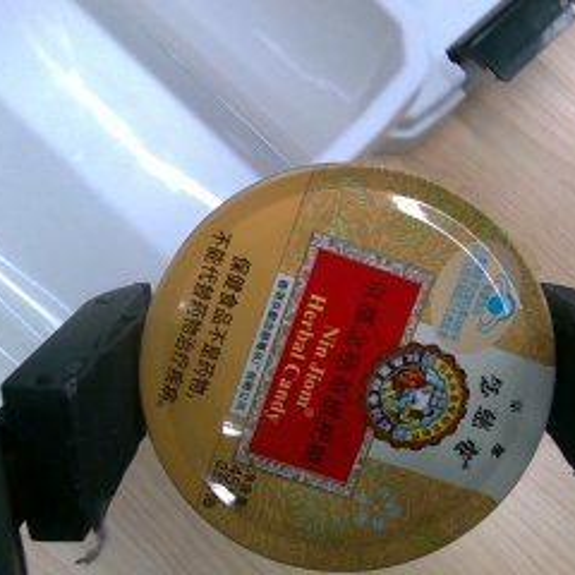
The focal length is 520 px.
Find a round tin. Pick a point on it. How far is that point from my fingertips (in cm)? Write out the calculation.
Where the fingertips would meet: pixel (339, 317), depth ≈ 11.2 cm
Round tin: pixel (346, 370), depth ≈ 7.3 cm
Forward = object depth - fingertip depth = 7.3 - 11.2 = -3.9 cm
Right of the fingertips ≈ -0.2 cm
Down from the fingertips ≈ 0.5 cm
Total distance = √(forward² + right² + down²) = √((-3.9)² + (-0.2)² + 0.5²) = 3.9 cm
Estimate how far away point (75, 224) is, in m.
0.253
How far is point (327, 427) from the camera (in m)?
0.073
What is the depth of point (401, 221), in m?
0.071
